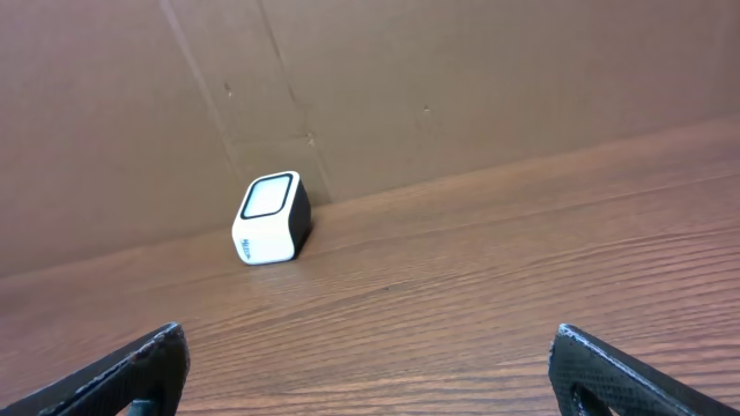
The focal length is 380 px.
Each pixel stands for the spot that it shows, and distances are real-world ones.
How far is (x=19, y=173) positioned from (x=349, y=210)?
0.649 metres

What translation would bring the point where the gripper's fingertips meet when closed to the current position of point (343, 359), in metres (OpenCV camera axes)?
(-0.020, 0.104, 0.242)

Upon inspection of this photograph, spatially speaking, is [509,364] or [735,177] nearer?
[509,364]

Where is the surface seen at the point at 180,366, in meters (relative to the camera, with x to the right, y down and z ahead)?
(-0.046, 0.040, 0.093)

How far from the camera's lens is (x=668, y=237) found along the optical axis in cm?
35.6

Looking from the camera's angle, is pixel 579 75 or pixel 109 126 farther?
pixel 109 126

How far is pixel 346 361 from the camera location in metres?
0.335

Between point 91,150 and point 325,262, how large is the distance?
51.0 centimetres

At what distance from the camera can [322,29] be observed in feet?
1.788

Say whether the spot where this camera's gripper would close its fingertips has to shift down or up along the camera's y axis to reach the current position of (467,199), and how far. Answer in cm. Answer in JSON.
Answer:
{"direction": "up", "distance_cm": 4.5}

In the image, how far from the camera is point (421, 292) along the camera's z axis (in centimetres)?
38.8

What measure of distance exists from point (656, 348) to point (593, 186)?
25.6cm

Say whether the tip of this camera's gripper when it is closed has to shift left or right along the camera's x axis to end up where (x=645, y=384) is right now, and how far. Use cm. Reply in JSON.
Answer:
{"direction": "right", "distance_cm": 4.8}

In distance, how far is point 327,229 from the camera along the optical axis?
0.574 metres

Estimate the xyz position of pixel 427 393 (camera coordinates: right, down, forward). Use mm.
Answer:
(46, 143, 284)

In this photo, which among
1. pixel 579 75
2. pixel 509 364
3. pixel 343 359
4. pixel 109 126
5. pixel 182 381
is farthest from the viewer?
pixel 109 126

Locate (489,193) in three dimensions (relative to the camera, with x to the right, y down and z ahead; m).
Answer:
(0.175, -0.018, 0.532)

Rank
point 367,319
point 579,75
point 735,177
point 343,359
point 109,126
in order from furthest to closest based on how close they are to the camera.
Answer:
1. point 109,126
2. point 579,75
3. point 735,177
4. point 367,319
5. point 343,359

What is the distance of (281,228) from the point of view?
0.503 metres

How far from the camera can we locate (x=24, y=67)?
0.615m

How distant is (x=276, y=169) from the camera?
0.651m

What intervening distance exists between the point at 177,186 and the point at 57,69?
0.260m

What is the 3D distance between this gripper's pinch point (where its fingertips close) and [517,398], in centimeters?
22.1

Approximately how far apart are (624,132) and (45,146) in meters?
0.985

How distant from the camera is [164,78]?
1.966 feet

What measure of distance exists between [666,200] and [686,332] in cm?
19.5
